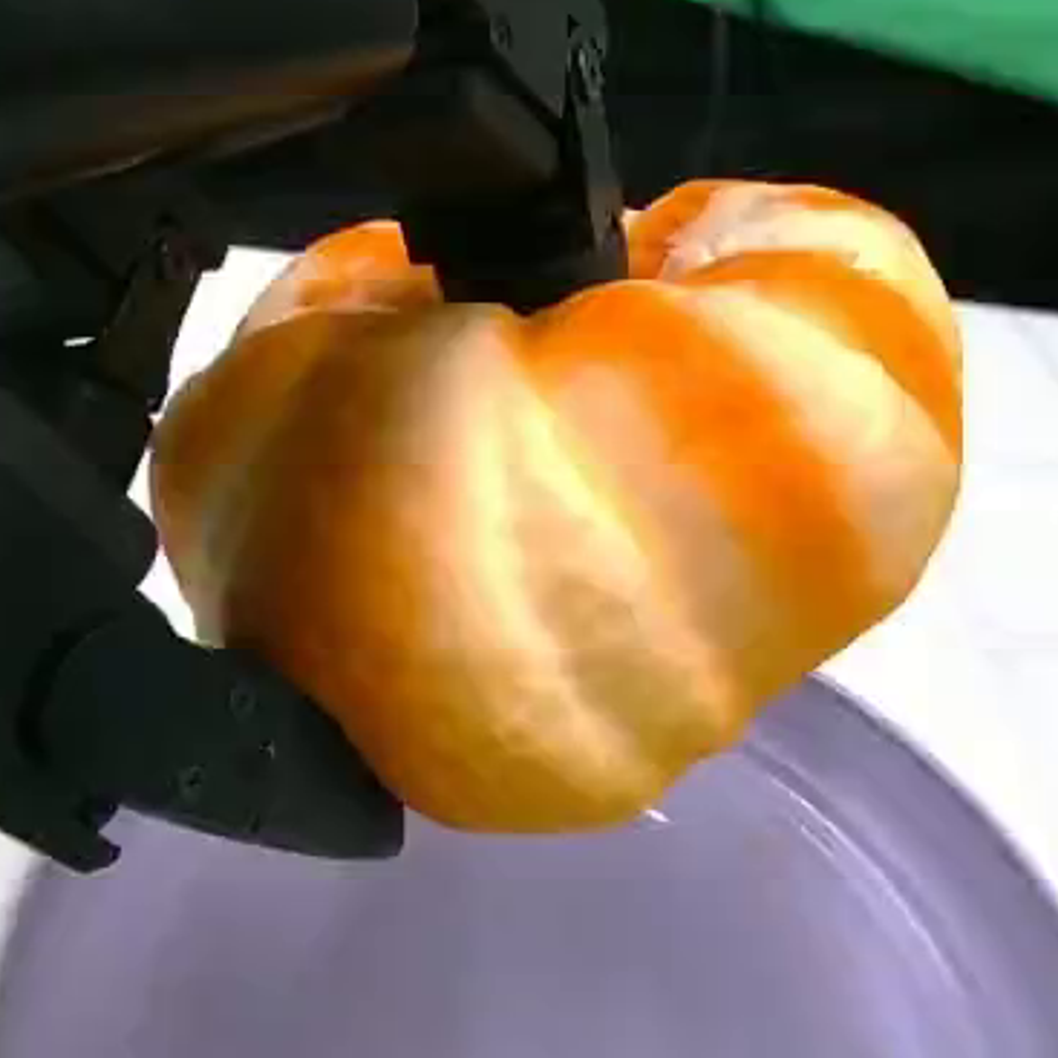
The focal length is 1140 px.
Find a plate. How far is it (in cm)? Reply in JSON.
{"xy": [820, 903], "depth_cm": 23.8}
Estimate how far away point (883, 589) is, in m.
0.114
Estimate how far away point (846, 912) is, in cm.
23.6
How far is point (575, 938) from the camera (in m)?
0.226
